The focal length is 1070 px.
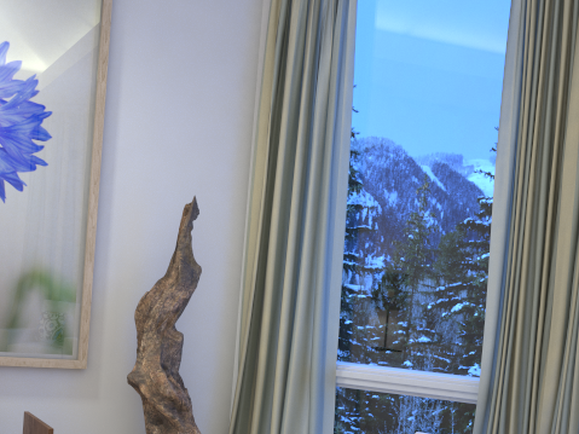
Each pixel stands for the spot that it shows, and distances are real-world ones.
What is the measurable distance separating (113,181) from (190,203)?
307mm

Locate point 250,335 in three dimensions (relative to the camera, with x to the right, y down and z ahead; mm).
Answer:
(-148, 454, 4085)

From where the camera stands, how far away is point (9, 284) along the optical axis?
3804 millimetres

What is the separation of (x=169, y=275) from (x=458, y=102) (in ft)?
3.99

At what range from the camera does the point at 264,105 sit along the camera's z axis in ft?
13.4

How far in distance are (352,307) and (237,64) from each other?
39.9 inches

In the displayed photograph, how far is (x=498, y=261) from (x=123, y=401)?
1.47 m

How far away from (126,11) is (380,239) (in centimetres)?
124

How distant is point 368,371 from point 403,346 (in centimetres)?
16

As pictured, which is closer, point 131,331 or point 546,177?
point 546,177

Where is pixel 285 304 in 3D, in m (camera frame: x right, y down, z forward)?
(-0.01, 0.32, 3.95)

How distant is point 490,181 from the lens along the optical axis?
3874mm

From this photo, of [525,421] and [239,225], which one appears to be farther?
[239,225]

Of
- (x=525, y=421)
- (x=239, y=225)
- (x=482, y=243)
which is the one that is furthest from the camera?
(x=239, y=225)

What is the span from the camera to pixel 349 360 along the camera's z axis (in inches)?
158

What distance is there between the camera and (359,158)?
160 inches

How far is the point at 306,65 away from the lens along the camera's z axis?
13.1ft

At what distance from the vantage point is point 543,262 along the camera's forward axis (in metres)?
3.67

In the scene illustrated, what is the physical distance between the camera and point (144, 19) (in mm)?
4009

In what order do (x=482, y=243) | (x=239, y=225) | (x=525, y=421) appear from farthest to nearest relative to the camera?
(x=239, y=225), (x=482, y=243), (x=525, y=421)

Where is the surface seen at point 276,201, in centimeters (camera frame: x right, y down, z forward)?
(-5, -6, 400)

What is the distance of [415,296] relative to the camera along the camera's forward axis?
394 centimetres
